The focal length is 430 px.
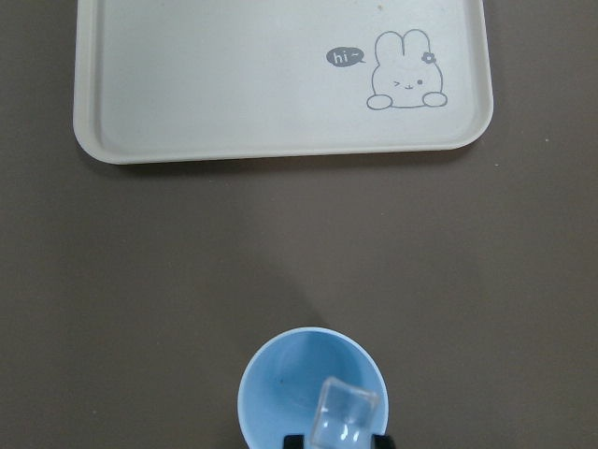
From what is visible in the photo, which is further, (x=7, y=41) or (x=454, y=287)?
(x=7, y=41)

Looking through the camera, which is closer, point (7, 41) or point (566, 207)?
point (566, 207)

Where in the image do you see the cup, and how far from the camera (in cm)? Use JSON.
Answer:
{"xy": [291, 383], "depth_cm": 28.4}

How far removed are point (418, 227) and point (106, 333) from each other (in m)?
0.236

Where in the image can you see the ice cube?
(344, 417)

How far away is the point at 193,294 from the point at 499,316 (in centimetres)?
21.7

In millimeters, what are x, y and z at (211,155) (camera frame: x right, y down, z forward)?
(-65, -49, 317)

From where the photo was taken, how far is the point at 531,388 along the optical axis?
0.971ft

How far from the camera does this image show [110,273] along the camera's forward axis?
0.315 metres

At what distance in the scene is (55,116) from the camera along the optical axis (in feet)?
1.089

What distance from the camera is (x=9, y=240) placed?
0.320m

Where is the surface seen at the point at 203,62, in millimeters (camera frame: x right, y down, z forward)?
(-75, -124, 334)

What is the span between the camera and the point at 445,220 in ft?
1.028

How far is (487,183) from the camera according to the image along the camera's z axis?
316 mm

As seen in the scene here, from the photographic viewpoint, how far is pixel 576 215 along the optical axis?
31.1 cm

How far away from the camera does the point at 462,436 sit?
11.53 inches

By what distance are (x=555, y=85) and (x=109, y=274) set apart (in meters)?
0.360

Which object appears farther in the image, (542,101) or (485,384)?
(542,101)

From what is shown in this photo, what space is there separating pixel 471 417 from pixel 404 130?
0.207 meters
